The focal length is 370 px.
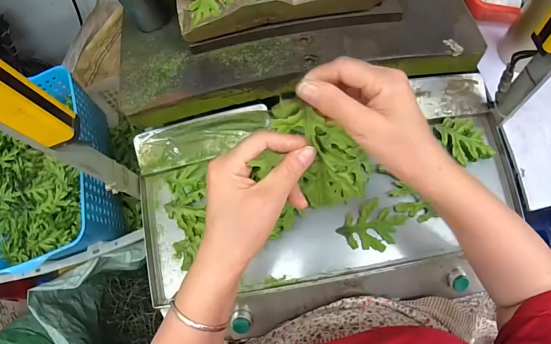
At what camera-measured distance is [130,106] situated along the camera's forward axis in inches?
16.65

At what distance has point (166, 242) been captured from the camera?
0.481 m

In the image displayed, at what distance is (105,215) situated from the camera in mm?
609

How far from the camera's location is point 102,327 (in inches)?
30.27

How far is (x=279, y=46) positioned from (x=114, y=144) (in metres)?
0.515

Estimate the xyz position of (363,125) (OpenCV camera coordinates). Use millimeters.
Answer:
(60, -33, 248)

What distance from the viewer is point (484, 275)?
294 millimetres

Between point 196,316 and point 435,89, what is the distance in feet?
1.390

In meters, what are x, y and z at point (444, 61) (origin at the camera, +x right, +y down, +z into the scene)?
(0.210, -0.147, 0.413)

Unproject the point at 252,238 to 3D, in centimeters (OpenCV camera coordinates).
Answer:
(-1.7, 4.8, 26.1)

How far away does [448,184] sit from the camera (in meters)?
0.250

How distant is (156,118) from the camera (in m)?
0.441

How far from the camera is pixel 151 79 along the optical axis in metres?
0.435

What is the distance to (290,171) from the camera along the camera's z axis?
0.273 metres
